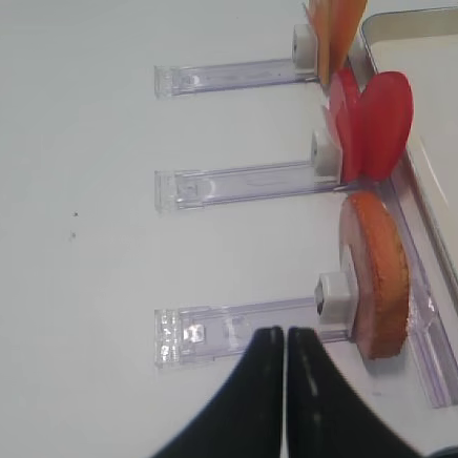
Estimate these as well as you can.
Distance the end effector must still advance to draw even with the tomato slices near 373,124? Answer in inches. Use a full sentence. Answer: Along the gripper's pointing direction, the tomato slices near 373,124 lie ahead of the fingertips by 11.0 inches.
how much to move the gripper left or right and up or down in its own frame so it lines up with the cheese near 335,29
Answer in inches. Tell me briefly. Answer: Shift 1.9 inches right and 2.7 inches up.
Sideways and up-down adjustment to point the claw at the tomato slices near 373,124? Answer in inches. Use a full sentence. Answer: To line the gripper up with the tomato slices near 373,124, it should move 2.7 inches right and 0.1 inches up.
